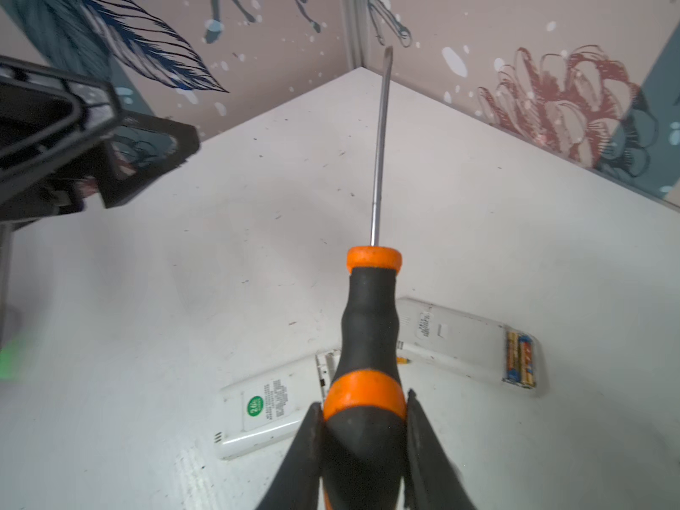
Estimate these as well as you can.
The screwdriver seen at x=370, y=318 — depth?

About 0.086 metres from the camera.

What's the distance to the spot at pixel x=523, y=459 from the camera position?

It's 0.208 metres away.

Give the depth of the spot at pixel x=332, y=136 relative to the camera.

Roughly 0.509 metres from the viewpoint.

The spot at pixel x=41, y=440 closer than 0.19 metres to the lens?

Nope

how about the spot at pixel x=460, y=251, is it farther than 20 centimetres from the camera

Yep

